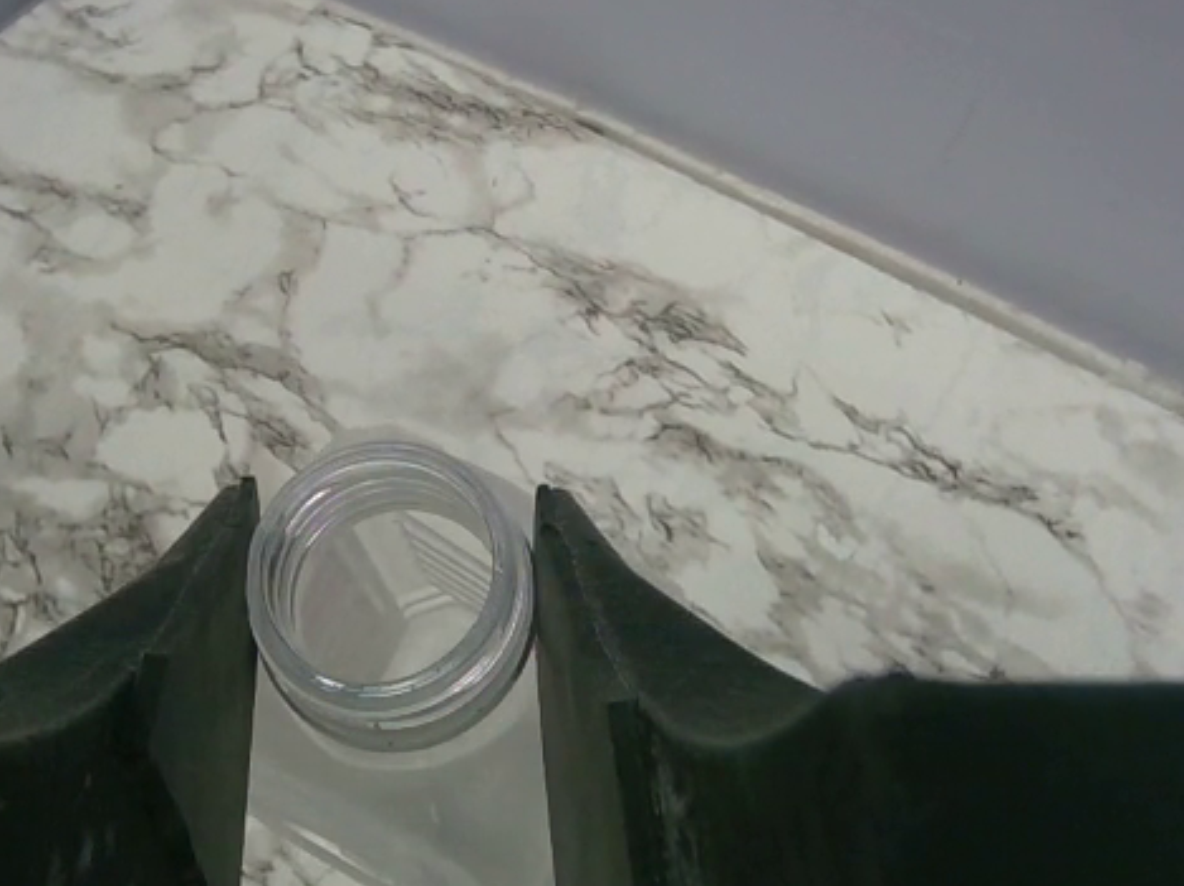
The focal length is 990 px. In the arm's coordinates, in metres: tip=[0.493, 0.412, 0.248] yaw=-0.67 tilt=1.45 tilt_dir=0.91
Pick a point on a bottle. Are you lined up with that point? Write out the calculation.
Bottle: at (387, 695)
Going straight down, the gripper lands at: (410, 515)
Error right in the picture ~ -0.004 m
Error up in the picture ~ -0.025 m
Picture right, in the arm's axes = (cos(yaw), sin(yaw)) = (cos(-0.67), sin(-0.67)) = (0.784, -0.621)
Picture up, in the arm's axes = (-sin(yaw), cos(yaw)) = (0.621, 0.784)
Move = error right * picture right + error up * picture up = -0.004 * (0.784, -0.621) + (-0.025) * (0.621, 0.784) = (-0.019, -0.017) m
New position = tip + move = (0.493, 0.412) + (-0.019, -0.017) = (0.474, 0.395) m
Distance to move = sqrt((-0.019)**2 + (-0.017)**2) = 0.025 m
Lined up (within 0.02 m)? 0.025 >= 0.02, so no
